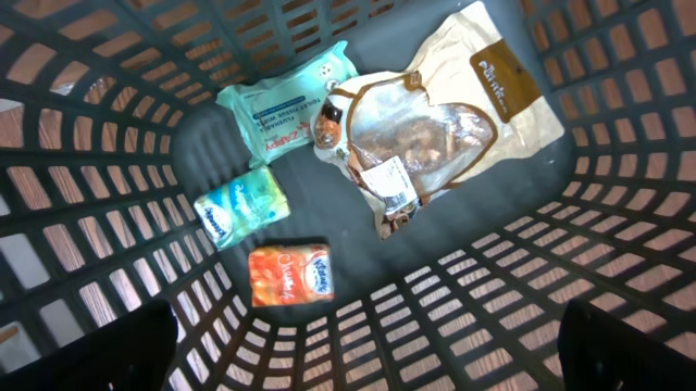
Q: Is the tissue packet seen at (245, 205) too wide for fingers limited to a 9 cm opening? (Y/N)
A: N.
Q: When the tissue packet is moved to the basket seen at (567, 227), does it go right or left in the photo?
A: Right.
Q: Pretend the robot grabs the basket seen at (567, 227) and brings it to the mint-green pack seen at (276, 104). Does the gripper carry it left or right in the frame?
A: Left.
Q: To get the mint-green pack to the tissue packet, which way does it have to go in the frame: down or up?
A: Down.
Q: Which vertical direction in the image is the basket seen at (567, 227) from the mint-green pack? Answer up or down.
A: Down.
